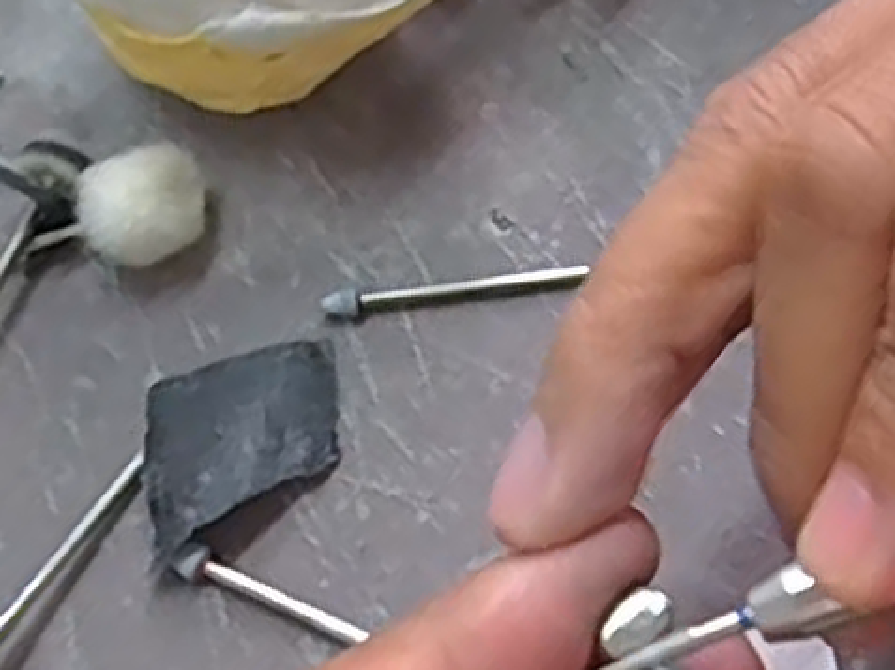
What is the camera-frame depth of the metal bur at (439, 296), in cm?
20.1
